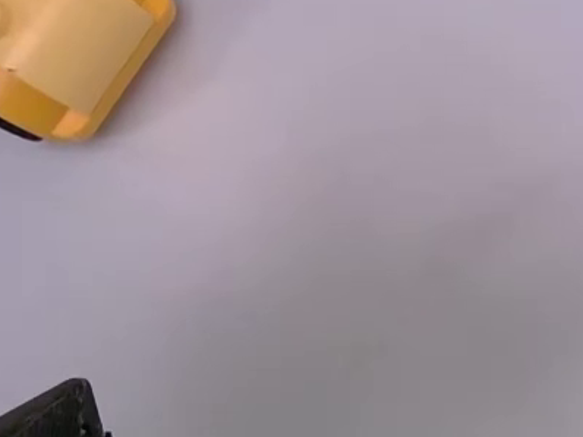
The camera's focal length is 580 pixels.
I want to know the distance between the gripper fingertips and the vehicle at x=44, y=2. No need to be exact. Answer: 0.12 m
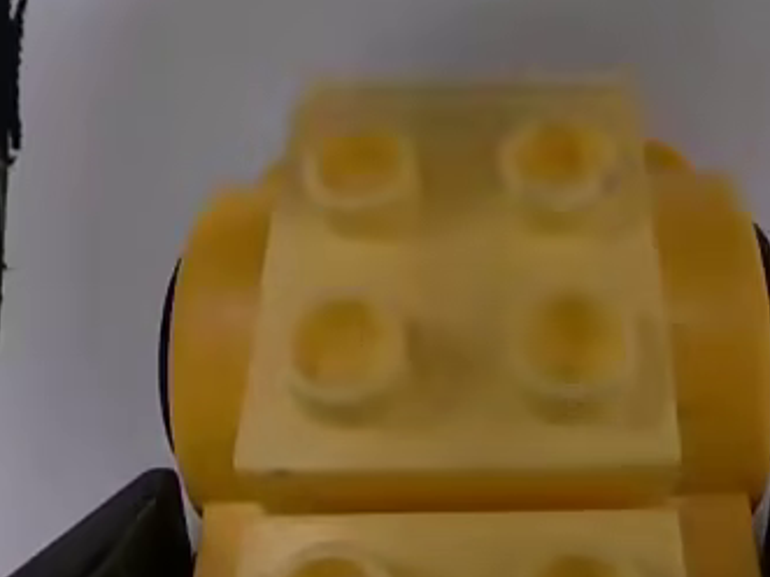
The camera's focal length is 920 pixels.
I want to know the distance between the gripper fingertips and the yellow blocks at x=454, y=419. No need to be exact. Answer: 0.03 m
